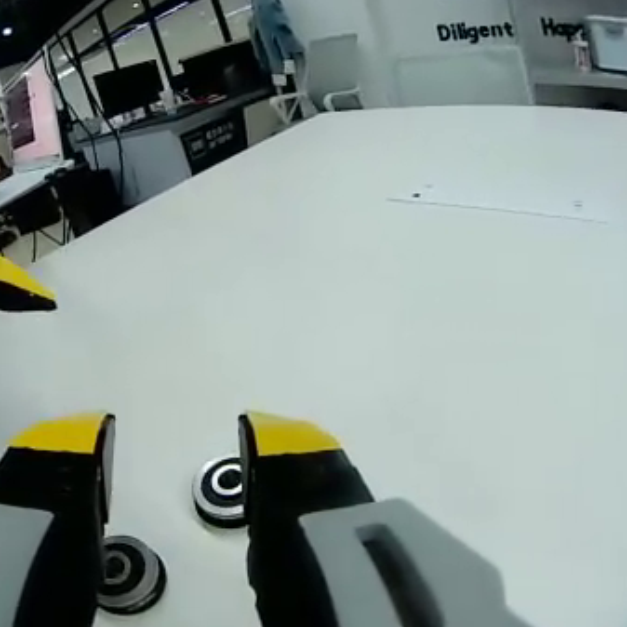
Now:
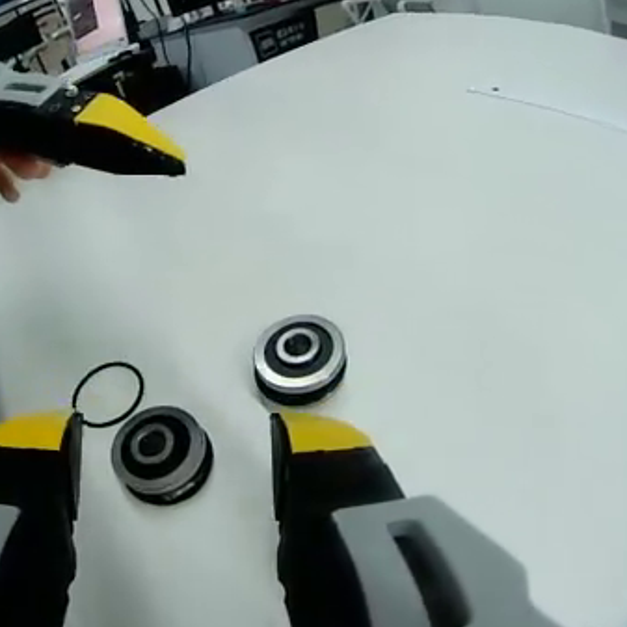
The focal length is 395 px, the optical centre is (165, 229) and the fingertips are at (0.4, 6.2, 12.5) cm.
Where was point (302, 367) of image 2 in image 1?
[234, 498]
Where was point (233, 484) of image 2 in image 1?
[187, 590]
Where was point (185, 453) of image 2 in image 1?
[141, 574]
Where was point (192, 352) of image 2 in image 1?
[139, 483]
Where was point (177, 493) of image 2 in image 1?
[139, 604]
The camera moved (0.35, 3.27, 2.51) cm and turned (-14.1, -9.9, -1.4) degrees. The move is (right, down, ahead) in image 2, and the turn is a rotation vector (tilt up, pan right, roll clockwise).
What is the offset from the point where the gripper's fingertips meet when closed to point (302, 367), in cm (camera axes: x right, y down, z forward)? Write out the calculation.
Same point in image 1: (234, 498)
Lens distortion: too large to triangulate
Depth ≈ 15.1 cm
Right of the camera ≈ 5.7 cm
Down from the camera ≈ 5.7 cm
From the fingertips = (right, down, depth) - fingertips = (5.7, 5.7, 15.1) - (0.4, 6.2, 12.5) = (5.3, -0.5, 2.6) cm
If I closed now, would that point be between the fingertips? no
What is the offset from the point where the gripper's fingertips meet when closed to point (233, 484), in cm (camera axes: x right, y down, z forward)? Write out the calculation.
Same point in image 1: (187, 590)
Lens distortion: too large to triangulate
Depth ≈ 13.5 cm
Right of the camera ≈ 2.8 cm
Down from the camera ≈ 10.4 cm
From the fingertips = (right, down, depth) - fingertips = (2.8, 10.4, 13.5) - (0.4, 6.2, 12.5) = (2.4, 4.2, 1.0) cm
If I closed now, would that point be between the fingertips? no
